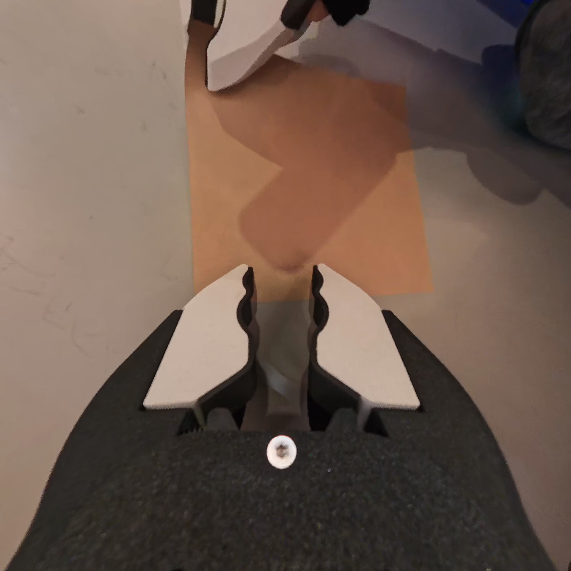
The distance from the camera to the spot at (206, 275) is 14.4 centimeters.
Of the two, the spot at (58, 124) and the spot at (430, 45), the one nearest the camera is the spot at (58, 124).
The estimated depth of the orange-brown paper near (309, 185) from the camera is 16.1 centimeters.
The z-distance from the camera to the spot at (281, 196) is 15.7 centimeters.
